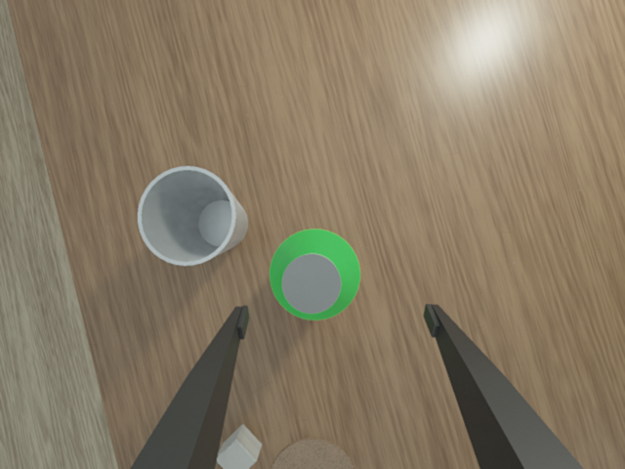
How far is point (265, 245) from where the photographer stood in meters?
0.354

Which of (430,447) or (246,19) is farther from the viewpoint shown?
(246,19)

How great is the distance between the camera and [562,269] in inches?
13.49

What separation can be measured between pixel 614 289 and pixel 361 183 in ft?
0.923

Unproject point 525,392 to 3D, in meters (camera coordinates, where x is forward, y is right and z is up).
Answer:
(0.339, 0.219, -0.162)

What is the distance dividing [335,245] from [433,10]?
12.29 inches

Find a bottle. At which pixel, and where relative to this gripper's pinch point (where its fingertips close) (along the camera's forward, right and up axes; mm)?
(314, 275), offset (7, -10, 16)

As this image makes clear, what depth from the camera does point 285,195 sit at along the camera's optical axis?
35.6cm

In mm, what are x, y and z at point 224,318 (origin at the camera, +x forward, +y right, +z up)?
(353, -94, -89)

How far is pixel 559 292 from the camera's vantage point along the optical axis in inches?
13.46

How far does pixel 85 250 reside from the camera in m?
0.361

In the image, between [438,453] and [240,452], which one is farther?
[438,453]

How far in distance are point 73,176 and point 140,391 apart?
24.5cm

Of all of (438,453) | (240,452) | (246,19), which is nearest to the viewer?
(240,452)

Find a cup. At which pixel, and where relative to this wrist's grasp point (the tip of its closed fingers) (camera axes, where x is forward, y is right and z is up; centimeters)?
(189, 216), offset (17.5, -13.6, 5.5)

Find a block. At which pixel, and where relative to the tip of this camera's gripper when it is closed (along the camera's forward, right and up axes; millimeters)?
[239, 449], offset (159, -82, -171)

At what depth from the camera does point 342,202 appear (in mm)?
353

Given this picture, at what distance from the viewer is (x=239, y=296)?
13.92 inches

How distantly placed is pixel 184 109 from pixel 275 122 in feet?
0.336

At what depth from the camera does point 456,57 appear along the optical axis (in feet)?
1.163
